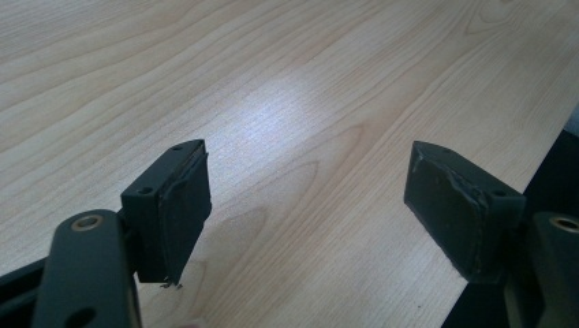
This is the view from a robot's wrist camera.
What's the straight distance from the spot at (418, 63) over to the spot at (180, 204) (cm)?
About 19.8 cm.
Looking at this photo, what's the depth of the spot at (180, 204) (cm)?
About 8.1 cm.
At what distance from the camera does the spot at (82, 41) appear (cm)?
About 16.3 cm.
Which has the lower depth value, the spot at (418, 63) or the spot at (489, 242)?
The spot at (489, 242).
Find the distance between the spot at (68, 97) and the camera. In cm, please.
About 14.9 cm.
